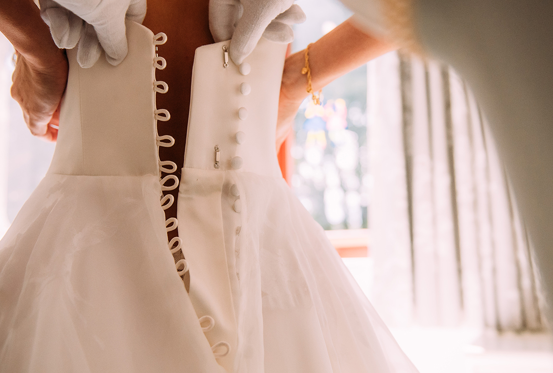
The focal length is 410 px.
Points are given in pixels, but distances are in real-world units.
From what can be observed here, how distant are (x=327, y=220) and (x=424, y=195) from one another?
0.52 m

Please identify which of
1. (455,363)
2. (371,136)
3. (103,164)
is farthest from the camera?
(371,136)

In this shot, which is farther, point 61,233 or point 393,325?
point 393,325

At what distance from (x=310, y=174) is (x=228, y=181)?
1.60 metres

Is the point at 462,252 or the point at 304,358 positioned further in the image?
the point at 462,252

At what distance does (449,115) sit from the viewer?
70.0 inches

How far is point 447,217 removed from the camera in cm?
170

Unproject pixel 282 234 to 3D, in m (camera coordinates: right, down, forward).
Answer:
(0.01, 0.06, 0.53)

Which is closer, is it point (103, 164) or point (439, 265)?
point (103, 164)

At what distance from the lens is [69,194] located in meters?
0.50

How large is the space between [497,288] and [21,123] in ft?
8.06

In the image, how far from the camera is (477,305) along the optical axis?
63.7 inches

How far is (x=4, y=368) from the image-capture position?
15.1 inches

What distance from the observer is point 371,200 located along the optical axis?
1.84 m

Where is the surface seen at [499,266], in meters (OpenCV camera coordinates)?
(0.91, 0.32, 1.61)

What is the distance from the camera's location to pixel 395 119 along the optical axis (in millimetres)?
1817

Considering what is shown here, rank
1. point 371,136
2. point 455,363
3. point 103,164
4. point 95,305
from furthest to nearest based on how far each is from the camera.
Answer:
point 371,136, point 455,363, point 103,164, point 95,305

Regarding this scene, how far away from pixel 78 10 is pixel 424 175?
1.60 meters

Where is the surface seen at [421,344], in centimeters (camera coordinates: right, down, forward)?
(58, 63, 162)

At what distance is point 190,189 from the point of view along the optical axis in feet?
1.65

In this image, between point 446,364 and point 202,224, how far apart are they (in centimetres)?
137

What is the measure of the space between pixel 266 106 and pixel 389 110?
137cm

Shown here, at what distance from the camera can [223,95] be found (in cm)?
54
